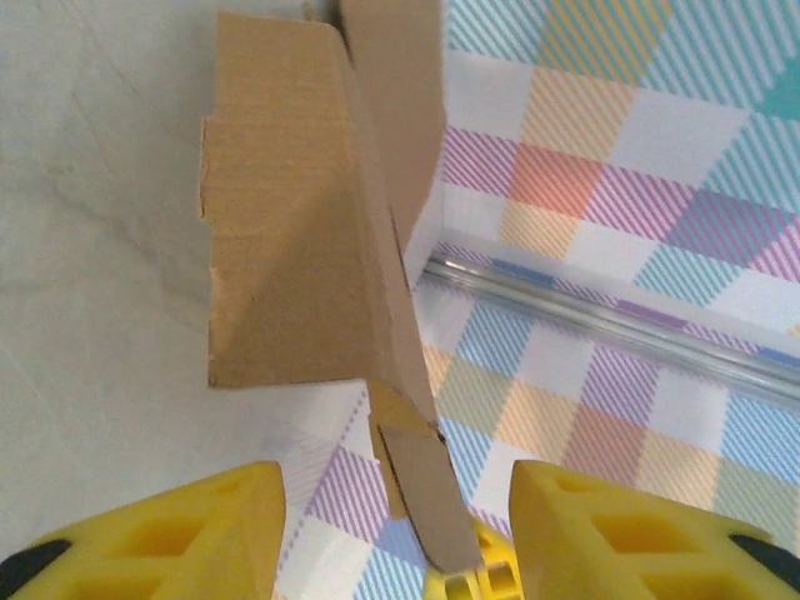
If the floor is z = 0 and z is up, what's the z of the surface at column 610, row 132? 15.8 cm
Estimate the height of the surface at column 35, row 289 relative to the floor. 0.0 cm
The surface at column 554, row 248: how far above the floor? 15.0 cm
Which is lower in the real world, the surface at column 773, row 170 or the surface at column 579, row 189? The surface at column 579, row 189
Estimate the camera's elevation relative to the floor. 13.4 cm
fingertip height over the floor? 12.4 cm
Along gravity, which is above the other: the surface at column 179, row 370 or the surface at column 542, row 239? The surface at column 542, row 239
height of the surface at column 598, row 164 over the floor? 15.9 cm
